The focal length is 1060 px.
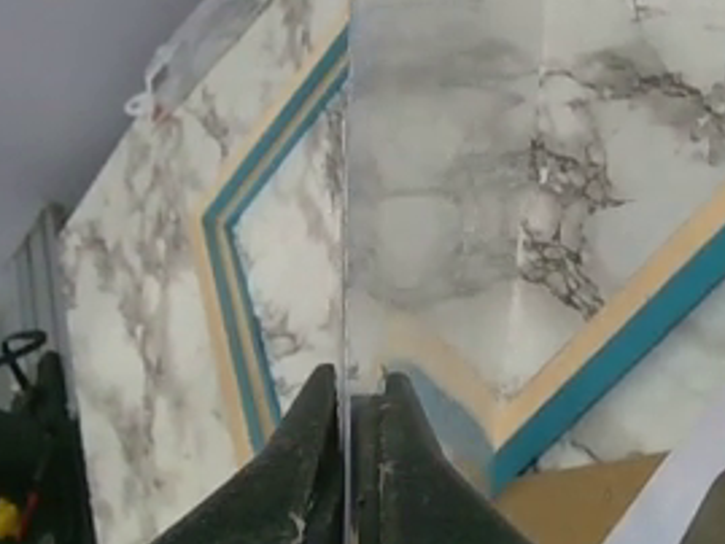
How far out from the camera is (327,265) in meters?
0.612

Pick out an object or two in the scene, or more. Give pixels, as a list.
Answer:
- thin clear pane (437, 4)

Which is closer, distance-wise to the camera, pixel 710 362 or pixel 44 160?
pixel 710 362

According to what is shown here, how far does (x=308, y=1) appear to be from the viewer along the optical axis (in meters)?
0.740

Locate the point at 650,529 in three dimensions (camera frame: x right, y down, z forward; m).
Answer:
(0.104, 0.093, 0.377)

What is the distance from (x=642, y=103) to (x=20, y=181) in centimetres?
69.6

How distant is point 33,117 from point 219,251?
0.341 m

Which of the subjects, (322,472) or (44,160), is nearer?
(322,472)

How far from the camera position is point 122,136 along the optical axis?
3.245ft

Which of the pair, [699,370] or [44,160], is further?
[44,160]

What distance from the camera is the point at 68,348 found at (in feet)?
2.866

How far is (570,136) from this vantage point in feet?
1.593

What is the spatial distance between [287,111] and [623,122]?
288 mm

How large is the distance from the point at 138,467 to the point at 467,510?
2.117 feet

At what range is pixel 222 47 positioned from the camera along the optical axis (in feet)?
2.722

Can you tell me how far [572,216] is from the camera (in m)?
0.468

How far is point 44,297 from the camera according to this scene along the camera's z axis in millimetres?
933

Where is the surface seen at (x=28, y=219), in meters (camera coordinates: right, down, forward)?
(-0.317, -0.050, 1.022)
